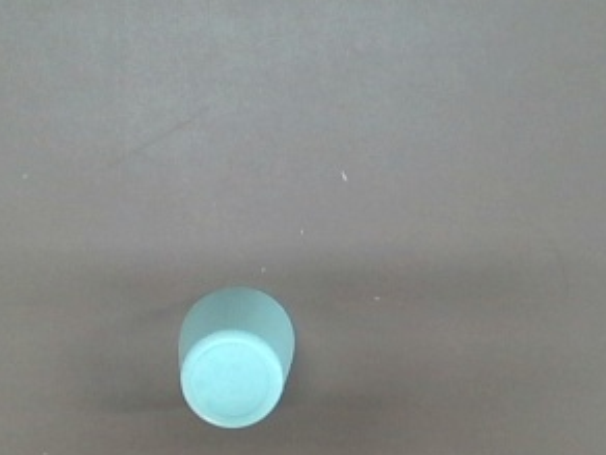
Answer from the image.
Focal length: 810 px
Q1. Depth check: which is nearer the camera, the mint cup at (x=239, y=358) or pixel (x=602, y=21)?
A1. the mint cup at (x=239, y=358)

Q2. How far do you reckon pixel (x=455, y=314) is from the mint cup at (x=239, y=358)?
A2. 163 mm

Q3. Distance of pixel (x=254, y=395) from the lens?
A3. 435 mm

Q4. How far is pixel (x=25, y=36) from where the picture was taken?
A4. 490 mm

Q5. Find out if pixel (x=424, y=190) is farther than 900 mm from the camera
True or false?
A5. false

